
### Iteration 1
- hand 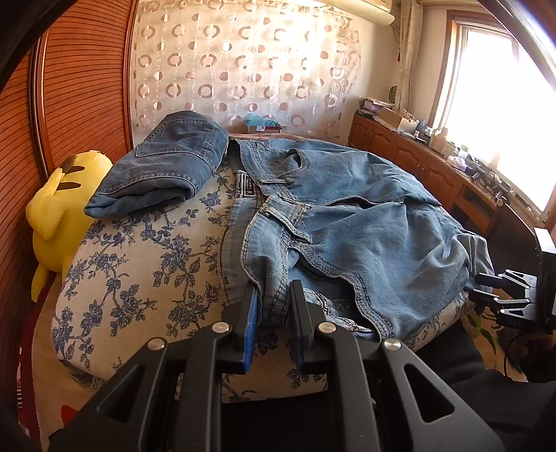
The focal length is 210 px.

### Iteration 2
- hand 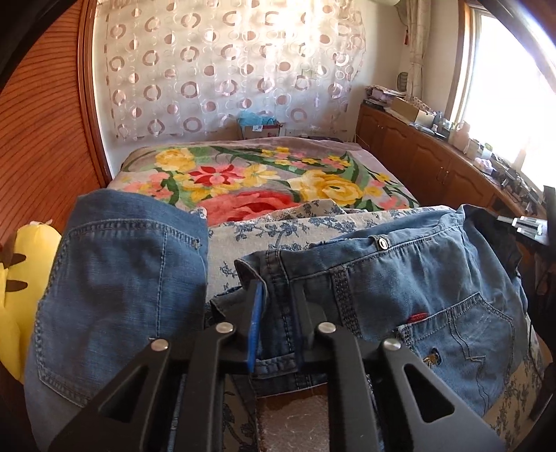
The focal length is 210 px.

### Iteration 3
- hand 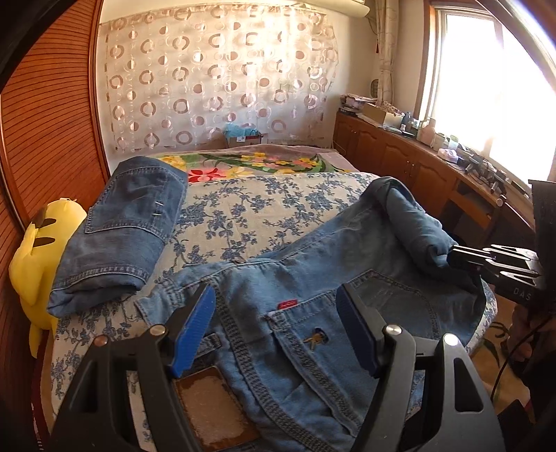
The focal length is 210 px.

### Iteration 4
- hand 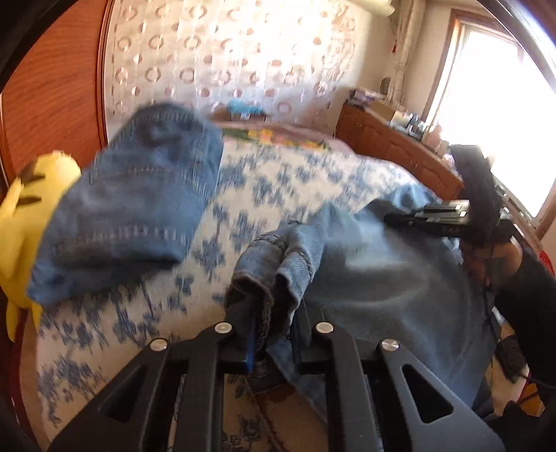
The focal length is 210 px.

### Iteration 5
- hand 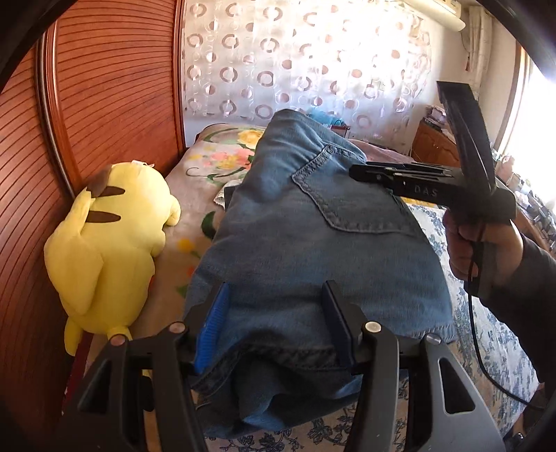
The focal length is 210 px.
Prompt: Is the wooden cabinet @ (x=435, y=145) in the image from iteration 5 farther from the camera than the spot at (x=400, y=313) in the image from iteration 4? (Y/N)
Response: Y

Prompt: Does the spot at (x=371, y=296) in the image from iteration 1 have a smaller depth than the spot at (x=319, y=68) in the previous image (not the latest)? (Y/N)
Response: Y

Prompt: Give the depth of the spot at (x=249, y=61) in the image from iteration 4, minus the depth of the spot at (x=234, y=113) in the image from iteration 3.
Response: -0.35 m

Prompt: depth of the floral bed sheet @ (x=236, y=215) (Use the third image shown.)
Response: about 0.34 m

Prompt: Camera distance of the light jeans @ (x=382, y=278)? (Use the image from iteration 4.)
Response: about 0.17 m

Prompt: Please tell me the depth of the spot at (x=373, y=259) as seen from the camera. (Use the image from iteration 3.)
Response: about 0.24 m

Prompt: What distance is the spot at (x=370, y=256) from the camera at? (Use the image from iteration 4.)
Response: about 0.18 m

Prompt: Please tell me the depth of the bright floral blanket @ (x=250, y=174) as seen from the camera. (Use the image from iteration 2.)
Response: about 0.89 m

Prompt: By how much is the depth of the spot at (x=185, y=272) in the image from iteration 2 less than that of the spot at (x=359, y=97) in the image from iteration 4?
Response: 1.61 m

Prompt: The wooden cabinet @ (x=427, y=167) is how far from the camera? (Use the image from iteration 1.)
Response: about 1.24 m

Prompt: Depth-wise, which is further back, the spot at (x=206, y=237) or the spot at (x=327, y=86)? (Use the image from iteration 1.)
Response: the spot at (x=327, y=86)

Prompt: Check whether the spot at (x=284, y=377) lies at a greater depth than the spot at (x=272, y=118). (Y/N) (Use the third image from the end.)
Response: N

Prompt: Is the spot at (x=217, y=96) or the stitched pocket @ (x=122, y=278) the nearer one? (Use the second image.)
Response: the stitched pocket @ (x=122, y=278)

